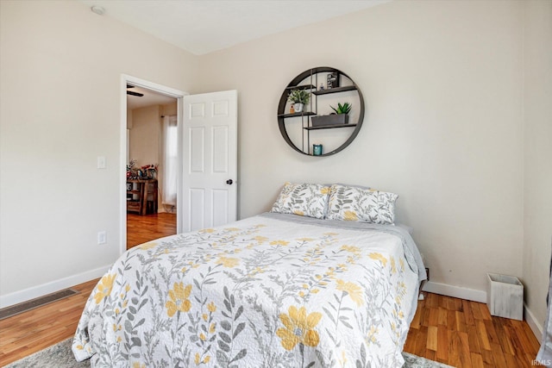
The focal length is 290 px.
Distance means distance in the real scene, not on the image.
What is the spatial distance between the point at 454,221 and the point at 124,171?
3.25m

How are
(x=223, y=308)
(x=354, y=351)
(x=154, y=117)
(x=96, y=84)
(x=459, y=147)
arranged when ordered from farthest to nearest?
(x=154, y=117), (x=96, y=84), (x=459, y=147), (x=223, y=308), (x=354, y=351)

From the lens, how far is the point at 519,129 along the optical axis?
7.22 feet

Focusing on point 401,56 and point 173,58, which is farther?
point 173,58

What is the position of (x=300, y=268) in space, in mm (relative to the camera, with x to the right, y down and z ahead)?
(113, 389, 1332)

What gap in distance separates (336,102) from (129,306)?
8.12 ft

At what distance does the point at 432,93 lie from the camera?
8.21 ft

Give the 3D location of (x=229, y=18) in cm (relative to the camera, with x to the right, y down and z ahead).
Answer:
(-48, -171, 300)

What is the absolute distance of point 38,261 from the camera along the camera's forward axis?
249 centimetres

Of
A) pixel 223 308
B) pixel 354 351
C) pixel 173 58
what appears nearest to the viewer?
pixel 354 351

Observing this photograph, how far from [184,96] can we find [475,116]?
10.5 ft

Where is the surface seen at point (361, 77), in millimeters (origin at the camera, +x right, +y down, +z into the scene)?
(837, -1043, 2822)

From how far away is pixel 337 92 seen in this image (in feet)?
9.61

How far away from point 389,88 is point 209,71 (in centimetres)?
235

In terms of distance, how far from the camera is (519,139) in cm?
220

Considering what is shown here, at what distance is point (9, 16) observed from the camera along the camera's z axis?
2.26m

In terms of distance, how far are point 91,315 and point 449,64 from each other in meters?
3.12

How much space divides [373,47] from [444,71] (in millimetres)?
689

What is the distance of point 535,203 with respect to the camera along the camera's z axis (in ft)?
6.50

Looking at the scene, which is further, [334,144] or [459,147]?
[334,144]

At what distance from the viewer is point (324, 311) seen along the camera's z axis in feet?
3.36

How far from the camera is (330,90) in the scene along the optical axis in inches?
113

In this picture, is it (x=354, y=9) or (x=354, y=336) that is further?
(x=354, y=9)
